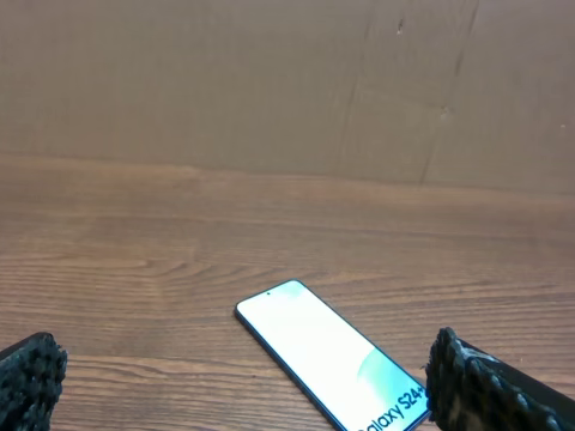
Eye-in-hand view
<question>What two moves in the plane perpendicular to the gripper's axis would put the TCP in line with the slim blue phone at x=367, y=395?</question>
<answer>8.3cm right and 16.3cm down</answer>
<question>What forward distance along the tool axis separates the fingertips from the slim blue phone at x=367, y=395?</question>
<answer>approximately 12.0cm</answer>
